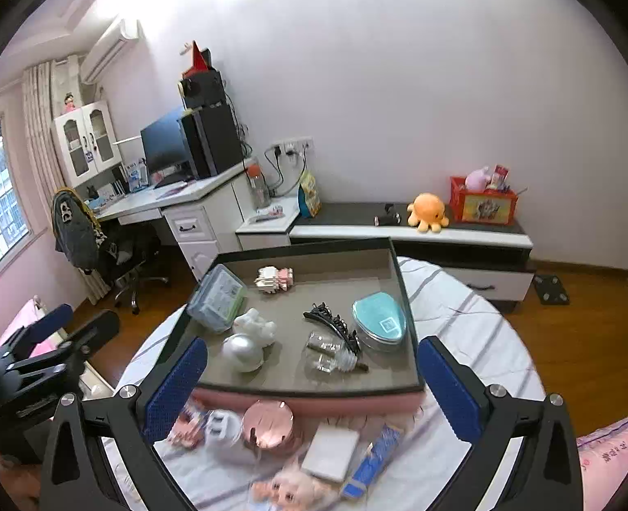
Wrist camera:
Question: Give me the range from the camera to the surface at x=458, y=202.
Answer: 1017 mm.

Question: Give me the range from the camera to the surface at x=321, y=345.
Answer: 249 mm.

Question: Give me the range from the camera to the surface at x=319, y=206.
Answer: 1412 mm.

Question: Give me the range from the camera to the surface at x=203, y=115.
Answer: 1025 mm.

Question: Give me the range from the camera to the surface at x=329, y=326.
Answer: 300 mm.

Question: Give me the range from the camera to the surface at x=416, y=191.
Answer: 1262 mm.

